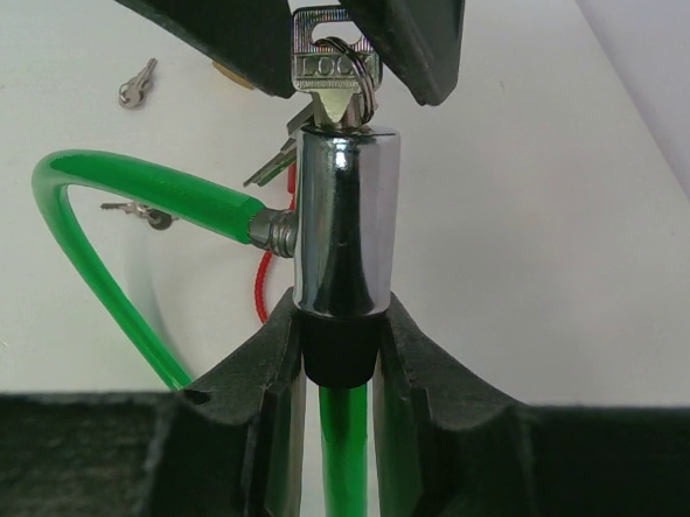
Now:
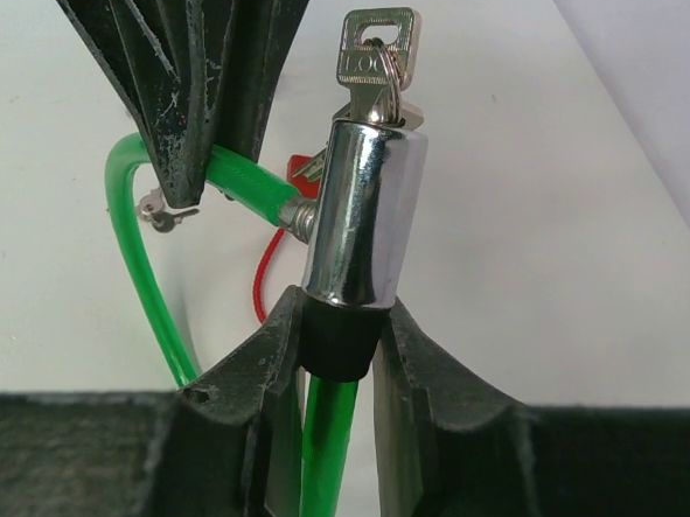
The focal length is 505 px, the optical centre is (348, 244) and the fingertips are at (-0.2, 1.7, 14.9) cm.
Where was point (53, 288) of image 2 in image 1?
[44, 290]
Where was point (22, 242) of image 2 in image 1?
[11, 241]
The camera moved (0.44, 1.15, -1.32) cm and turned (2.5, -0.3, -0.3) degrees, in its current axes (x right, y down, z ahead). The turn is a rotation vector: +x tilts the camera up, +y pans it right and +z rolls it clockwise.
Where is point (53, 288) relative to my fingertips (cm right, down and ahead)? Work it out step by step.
Same point in image 1: (44, 290)
Lens distortion: small
Without the rotation = (44, 290) rotated by (-2.5, 0.3, 0.3) degrees = (46, 311)
Shift in y = 311 − 288 = 23 px
Pixels from centre = 311 − 244 = 67 px
Depth = (focal length × move down − pixels from centre × move ahead) ÷ shift = (505 × 1.15 − 67 × (-1.32)) ÷ 23 = (580.75 − (-88.44)) ÷ 23 = 669.19 ÷ 23 = 29.1 cm
Right of the camera ≈ -17.2 cm
Down from the camera ≈ 2.6 cm
Offset = (right, down, depth) − fingertips = (-17.2, 2.6, 29.1) − (-0.2, 1.7, 14.9) = (-17.0, 0.9, 14.2) cm
Would closing now pinch that exact spot? no
